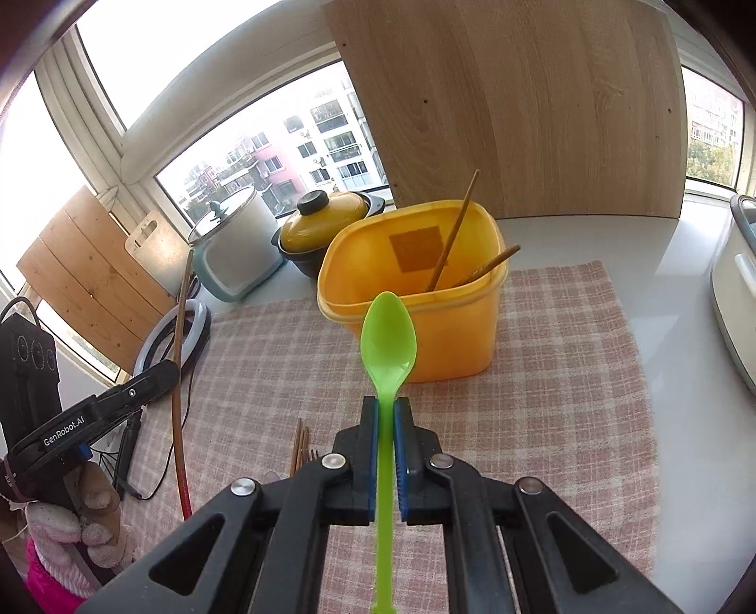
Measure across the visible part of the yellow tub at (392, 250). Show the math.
Real size ≈ 16.8 cm
Edge pixels: (402, 208), (426, 380)
Apparent size = √((426 − 402)² + (380 − 208)²) = 174 px
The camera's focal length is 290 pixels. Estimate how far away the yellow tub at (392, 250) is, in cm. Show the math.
Distance from the camera = focal length × real size / apparent size = 290 × 16.8 / 174 = 28.0 cm
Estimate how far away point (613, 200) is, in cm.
32.9
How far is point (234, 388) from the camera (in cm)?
39.0
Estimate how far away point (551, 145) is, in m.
0.306
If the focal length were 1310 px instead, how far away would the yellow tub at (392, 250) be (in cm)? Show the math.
Distance from the camera = focal length × real size / apparent size = 1310 × 16.8 / 174 = 126.5 cm
